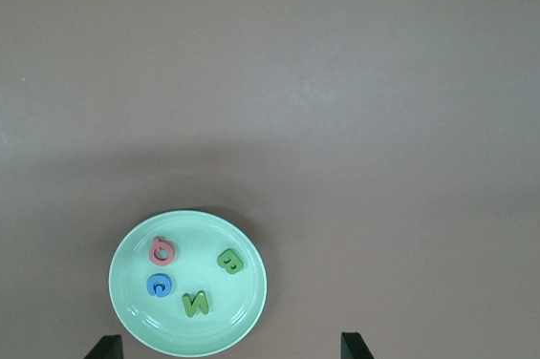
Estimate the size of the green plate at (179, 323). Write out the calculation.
Real size ≈ 19.6 cm
Edge pixels: (109, 283), (266, 283)
Size in pixels = 266 - 109 = 157 px
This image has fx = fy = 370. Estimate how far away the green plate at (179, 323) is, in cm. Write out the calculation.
Distance from the camera = focal length · real size / size in pixels = 370 · 19.6 / 157 = 46.2 cm
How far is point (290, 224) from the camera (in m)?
0.48
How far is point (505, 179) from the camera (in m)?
0.47
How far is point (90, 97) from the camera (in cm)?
44.1
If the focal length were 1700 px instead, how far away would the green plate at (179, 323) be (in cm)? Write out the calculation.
Distance from the camera = focal length · real size / size in pixels = 1700 · 19.6 / 157 = 212.2 cm
